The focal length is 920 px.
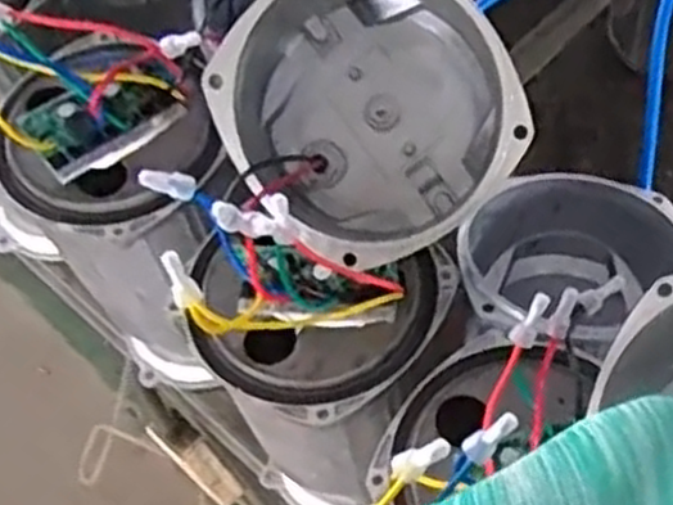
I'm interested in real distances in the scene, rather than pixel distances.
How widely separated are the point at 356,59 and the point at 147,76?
0.396 feet

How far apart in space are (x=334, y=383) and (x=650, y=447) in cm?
21.2

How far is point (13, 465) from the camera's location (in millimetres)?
2069

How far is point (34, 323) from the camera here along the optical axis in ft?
6.418

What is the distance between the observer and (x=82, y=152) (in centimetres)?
56.0

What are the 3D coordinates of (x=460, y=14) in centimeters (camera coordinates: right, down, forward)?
(6.2, -11.0, 44.6)

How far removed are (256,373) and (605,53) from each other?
55.5 centimetres

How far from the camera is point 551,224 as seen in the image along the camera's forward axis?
1.860 ft

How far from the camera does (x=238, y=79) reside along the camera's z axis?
455mm

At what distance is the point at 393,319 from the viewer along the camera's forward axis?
0.475 m

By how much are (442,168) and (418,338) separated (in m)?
0.094

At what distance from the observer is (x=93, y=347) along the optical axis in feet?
5.548

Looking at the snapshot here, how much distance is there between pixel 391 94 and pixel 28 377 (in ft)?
5.416

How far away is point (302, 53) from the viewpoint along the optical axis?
50.9 cm

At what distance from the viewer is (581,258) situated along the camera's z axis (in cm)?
59.6

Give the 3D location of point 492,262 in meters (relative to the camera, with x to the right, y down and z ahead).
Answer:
(0.099, 0.007, 0.566)

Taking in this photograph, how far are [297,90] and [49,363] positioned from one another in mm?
1603

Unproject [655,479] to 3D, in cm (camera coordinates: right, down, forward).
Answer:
(10.1, 7.1, 27.1)
